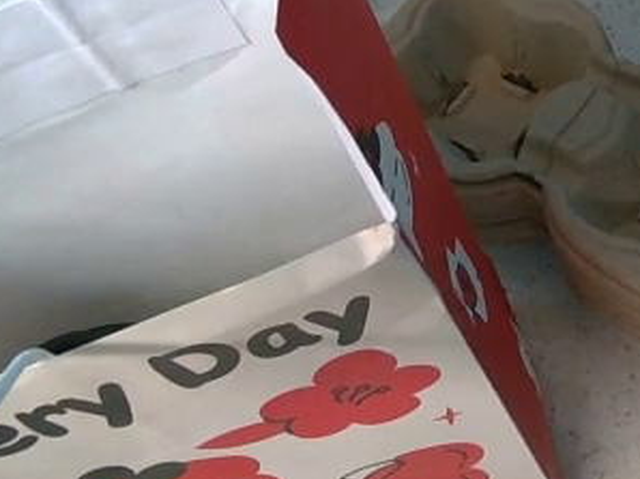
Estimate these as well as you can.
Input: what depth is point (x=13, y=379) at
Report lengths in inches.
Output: Looks like 5.8 inches.
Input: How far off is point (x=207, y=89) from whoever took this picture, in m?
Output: Somewhere near 0.254 meters.
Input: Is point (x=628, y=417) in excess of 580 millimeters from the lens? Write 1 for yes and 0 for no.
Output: 0
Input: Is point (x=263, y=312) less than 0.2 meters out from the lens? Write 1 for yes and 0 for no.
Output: 1
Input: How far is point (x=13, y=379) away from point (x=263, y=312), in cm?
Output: That's roughly 4.2 centimeters.
